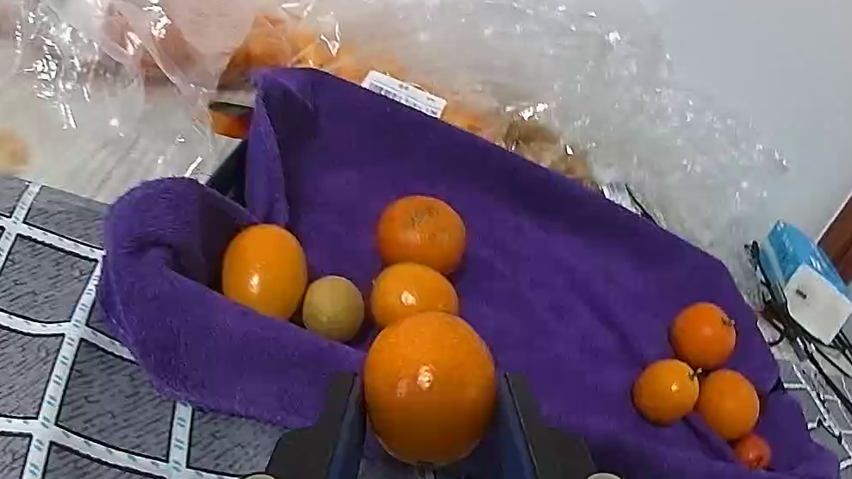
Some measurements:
<question>Width across the tangerine at (x=430, y=370), please. Report lengths in cm. Number only.</question>
<answer>2.9</answer>
<question>Which lies at a shorter distance from the camera: the purple towel at (x=574, y=285) or the pale yellow fruit at (x=334, y=308)?</question>
<answer>pale yellow fruit</answer>
